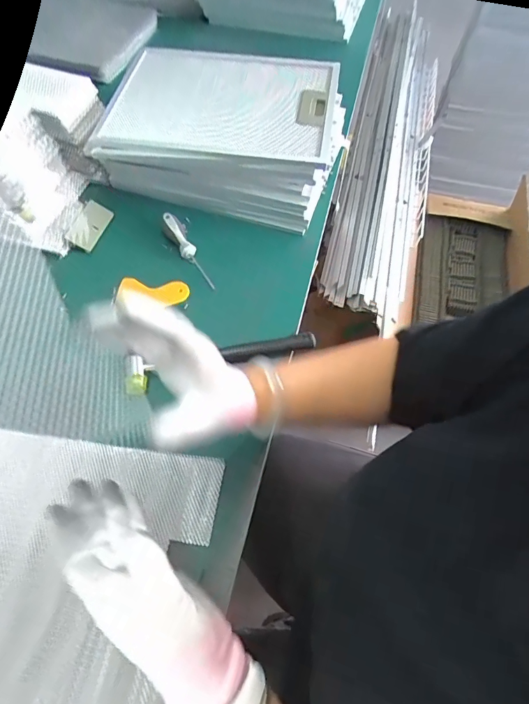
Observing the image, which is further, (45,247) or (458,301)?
(458,301)

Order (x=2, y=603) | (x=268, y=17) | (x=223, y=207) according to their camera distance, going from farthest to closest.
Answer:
1. (x=268, y=17)
2. (x=223, y=207)
3. (x=2, y=603)

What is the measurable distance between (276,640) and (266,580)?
7.6 cm

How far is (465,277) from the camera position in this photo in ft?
3.65

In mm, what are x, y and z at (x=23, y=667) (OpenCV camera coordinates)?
(-220, 289, 388)

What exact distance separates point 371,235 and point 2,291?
31.91 inches

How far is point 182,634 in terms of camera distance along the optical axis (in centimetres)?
27.4

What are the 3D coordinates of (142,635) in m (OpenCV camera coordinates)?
(-0.080, 0.185, 0.276)

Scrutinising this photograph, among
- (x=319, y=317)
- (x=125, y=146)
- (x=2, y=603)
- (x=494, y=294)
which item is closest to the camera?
(x=2, y=603)

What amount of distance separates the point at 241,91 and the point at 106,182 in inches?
10.99

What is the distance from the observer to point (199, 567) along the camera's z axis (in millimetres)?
434

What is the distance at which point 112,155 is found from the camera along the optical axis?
60.8cm

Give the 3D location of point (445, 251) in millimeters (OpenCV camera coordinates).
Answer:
(491, -273, 1149)

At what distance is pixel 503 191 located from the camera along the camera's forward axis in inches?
59.72

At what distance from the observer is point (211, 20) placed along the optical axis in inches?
40.05

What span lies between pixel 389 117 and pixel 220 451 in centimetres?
111.2

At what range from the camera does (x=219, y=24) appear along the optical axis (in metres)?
1.01

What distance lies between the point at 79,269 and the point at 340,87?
1095mm

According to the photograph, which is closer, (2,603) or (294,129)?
(2,603)

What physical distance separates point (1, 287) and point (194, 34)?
2.855ft

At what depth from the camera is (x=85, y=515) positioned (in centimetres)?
32.4

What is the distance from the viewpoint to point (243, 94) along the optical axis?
737mm

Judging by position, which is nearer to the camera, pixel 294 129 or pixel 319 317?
pixel 294 129
